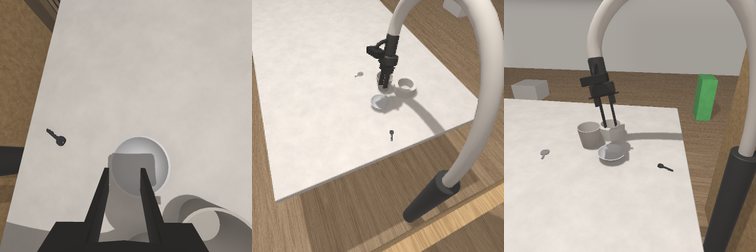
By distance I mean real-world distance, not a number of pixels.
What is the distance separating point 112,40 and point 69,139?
0.22m

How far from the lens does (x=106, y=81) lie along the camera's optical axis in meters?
0.29

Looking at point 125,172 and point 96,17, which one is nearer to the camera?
point 125,172

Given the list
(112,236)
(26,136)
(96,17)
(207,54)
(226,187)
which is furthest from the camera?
(26,136)

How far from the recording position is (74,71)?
30.8 cm

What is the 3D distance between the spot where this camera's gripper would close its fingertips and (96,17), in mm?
356

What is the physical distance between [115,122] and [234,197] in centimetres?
21.4

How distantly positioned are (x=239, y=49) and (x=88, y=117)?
0.29m

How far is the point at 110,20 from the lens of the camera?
1.028ft

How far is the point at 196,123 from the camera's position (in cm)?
23.5

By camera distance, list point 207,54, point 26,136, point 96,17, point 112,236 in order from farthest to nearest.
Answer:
point 26,136 > point 96,17 > point 207,54 > point 112,236

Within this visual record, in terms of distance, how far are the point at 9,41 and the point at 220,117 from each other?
679 mm

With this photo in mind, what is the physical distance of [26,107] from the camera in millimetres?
585

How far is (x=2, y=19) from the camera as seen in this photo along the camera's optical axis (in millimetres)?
474

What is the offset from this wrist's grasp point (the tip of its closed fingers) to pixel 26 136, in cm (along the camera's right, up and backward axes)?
(-41.2, 0.5, -46.4)

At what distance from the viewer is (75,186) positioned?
0.26 meters

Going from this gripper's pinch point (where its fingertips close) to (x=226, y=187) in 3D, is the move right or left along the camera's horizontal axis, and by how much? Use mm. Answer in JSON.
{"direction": "right", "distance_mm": 148}

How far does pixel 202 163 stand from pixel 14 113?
632 mm

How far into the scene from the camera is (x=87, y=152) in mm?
267

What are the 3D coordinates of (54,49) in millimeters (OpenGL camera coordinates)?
(-165, 176, -332)

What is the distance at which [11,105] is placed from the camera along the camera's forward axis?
0.53 meters

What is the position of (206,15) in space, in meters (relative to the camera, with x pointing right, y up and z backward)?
(0.150, 0.204, -0.267)

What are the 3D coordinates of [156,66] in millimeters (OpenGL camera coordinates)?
(57, 111, -269)

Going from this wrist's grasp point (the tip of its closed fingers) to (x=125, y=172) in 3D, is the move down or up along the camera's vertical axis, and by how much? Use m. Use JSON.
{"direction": "down", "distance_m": 0.028}

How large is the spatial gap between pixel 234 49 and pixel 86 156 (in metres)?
0.32

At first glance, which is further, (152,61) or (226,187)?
(152,61)
